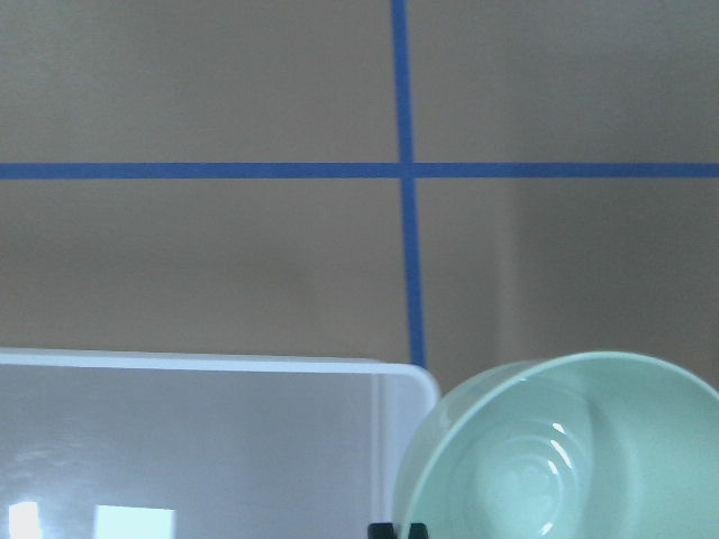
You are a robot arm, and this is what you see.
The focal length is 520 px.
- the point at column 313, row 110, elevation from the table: 0.0 centimetres
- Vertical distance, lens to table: 33.6 centimetres
